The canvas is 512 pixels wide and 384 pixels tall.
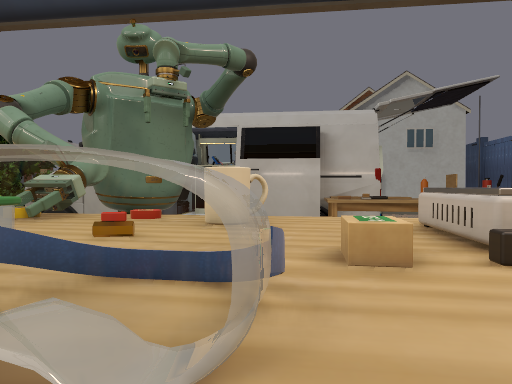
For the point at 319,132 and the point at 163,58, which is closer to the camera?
the point at 163,58

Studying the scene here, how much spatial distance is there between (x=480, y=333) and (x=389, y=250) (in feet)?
0.444

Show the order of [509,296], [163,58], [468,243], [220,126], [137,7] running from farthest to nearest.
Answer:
[220,126] → [137,7] → [163,58] → [468,243] → [509,296]

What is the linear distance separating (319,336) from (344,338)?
10 millimetres

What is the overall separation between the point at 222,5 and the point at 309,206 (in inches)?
106.48

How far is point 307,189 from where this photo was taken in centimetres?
464.3

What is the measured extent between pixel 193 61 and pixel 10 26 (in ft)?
9.167

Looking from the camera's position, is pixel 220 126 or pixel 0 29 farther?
pixel 220 126

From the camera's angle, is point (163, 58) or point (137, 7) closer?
point (163, 58)

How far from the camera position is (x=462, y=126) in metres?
19.721

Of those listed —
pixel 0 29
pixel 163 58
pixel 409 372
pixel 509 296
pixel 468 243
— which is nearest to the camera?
pixel 409 372

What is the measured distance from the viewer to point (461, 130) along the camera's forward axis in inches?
776.78

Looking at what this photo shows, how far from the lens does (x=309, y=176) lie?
464.8 cm

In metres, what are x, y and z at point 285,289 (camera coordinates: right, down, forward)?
(0.018, 0.060, 0.232)

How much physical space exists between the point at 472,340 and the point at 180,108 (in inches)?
53.03

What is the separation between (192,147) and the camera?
1.468m

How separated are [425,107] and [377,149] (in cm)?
166.3

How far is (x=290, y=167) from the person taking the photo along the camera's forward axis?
469.3cm

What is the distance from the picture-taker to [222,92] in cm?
139.2

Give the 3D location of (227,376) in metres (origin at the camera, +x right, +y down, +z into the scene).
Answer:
(-0.009, 0.061, 0.125)

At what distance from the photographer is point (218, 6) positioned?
2.538 metres

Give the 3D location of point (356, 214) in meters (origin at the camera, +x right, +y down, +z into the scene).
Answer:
(1.251, 0.280, 4.682)

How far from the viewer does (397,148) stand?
20.184 meters
